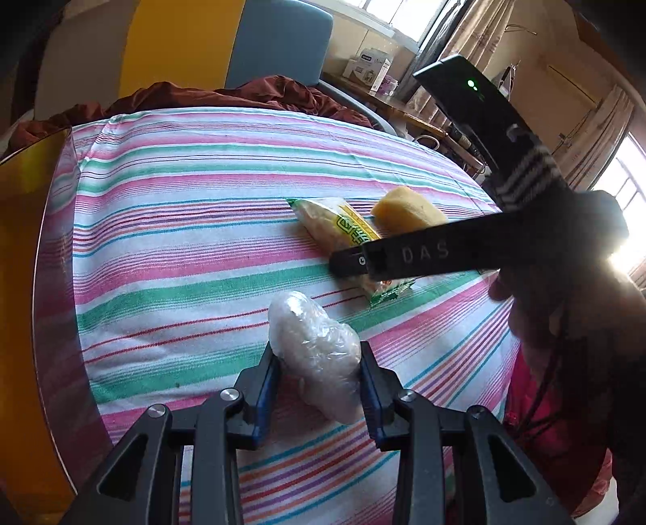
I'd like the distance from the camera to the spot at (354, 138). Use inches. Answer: 15.2
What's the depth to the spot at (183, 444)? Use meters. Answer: 0.058
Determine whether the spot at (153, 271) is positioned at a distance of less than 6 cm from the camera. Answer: no
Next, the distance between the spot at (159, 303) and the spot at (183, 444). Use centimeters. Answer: 8.6
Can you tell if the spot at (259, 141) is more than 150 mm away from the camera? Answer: yes
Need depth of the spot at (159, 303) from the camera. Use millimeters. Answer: 119
